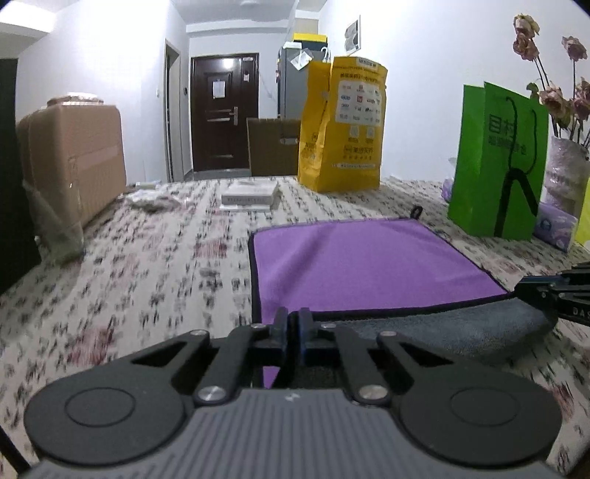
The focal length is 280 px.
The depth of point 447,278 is 0.28 m.
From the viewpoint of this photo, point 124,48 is 1.83 m away.
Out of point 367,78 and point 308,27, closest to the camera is point 367,78.
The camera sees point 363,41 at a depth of 1.72 m.
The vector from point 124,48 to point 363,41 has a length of 2.30 m.
